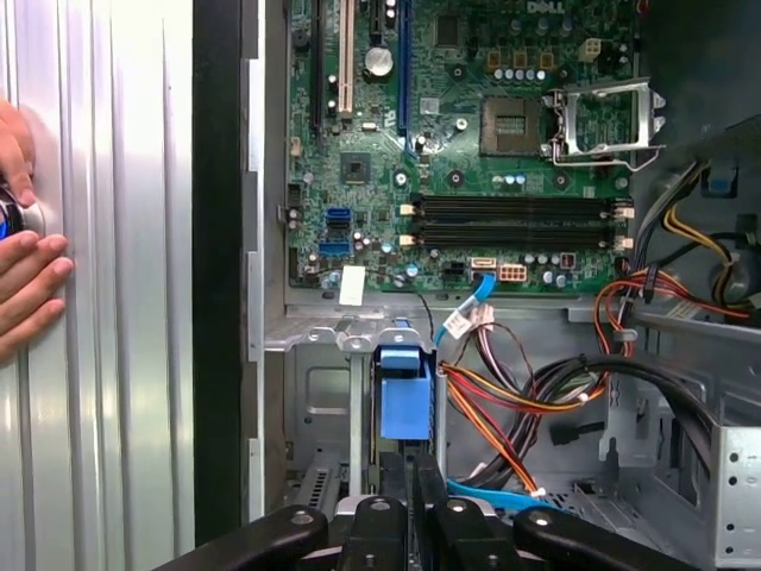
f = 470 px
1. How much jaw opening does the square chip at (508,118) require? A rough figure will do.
Maybe 4 centimeters.
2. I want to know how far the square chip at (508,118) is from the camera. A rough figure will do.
33 centimeters from the camera.
